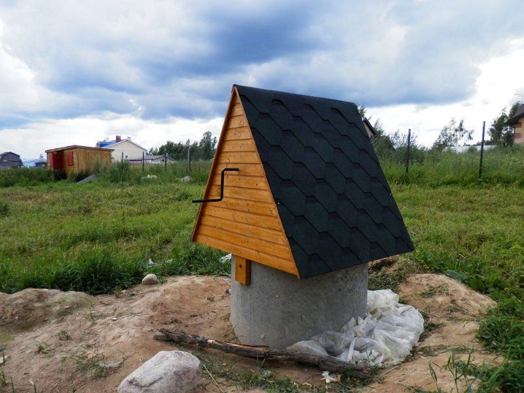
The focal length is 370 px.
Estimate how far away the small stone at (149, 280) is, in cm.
526.2
